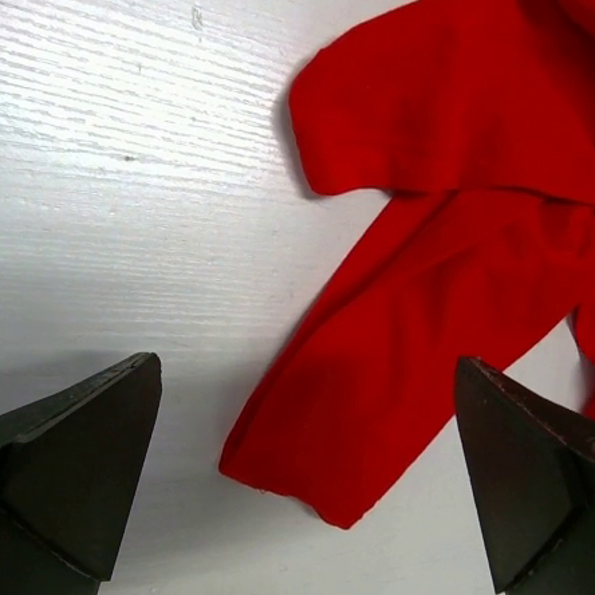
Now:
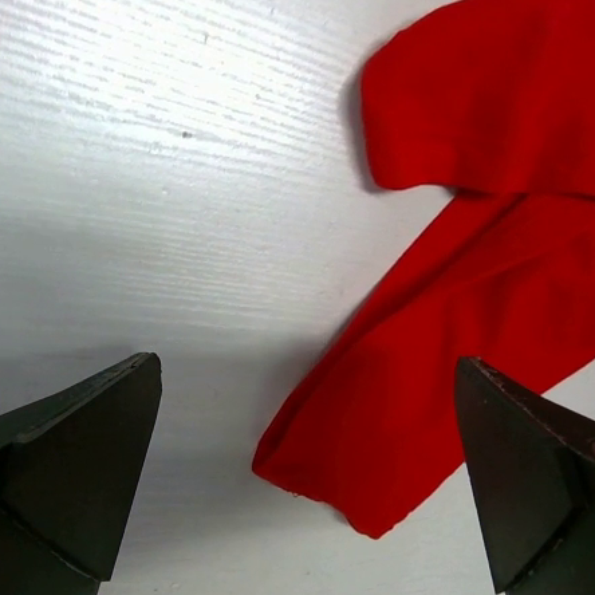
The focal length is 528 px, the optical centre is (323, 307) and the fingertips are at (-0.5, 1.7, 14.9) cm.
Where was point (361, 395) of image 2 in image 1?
[317, 390]
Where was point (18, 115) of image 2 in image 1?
out of view
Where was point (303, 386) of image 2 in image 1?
[262, 386]
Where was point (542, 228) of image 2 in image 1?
[474, 220]
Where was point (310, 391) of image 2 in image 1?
[268, 391]
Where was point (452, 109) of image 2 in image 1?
[379, 116]
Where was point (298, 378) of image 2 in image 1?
[257, 379]
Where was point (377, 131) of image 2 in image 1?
[309, 143]
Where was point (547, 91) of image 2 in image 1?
[466, 94]
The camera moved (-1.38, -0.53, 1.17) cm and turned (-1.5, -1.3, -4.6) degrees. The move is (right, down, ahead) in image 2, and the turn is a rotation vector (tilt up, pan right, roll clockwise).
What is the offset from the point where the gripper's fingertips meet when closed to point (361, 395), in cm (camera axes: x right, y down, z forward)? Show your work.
Match in image 1: (317, 390)
Lens distortion: small
Corrected for the turn = (317, 390) rotated by (1.5, 1.3, 4.6) degrees = (323, 376)
Disparity in x = 323 - 361 = -38 px
Pixels from centre = 323 - 323 = 0 px
Depth = (focal length · move right - pixels from centre · move ahead) / disparity = (528 · (-1.38) - 0 · 1.17) / (-38) = (-728.64 - 0) / (-38) = -728.64 / (-38) = 19.2 cm
Right of the camera = (x - centre x) · depth / focal length = (361 - 323) · 19.2 / 528 = 1.4 cm
Down from the camera = (y - centre y) · depth / focal length = (395 - 307) · 19.2 / 528 = 3.2 cm
Offset = (right, down, depth) - fingertips = (1.4, 3.2, 19.2) - (-0.5, 1.7, 14.9) = (1.9, 1.5, 4.3) cm
Between the fingers? no
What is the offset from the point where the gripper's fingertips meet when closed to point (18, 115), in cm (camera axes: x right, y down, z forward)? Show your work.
Match in image 1: out of view, so can't triangulate
Depth ≈ 14.2 cm
Right of the camera = (x - centre x) · depth / focal length = (18 - 323) · 14.2 / 528 = -8.2 cm
Down from the camera = (y - centre y) · depth / focal length = (115 - 307) · 14.2 / 528 = -5.2 cm
Offset = (right, down, depth) - fingertips = (-8.2, -5.2, 14.2) - (-0.5, 1.7, 14.9) = (-7.7, -6.9, -0.7) cm
Between the fingers? no
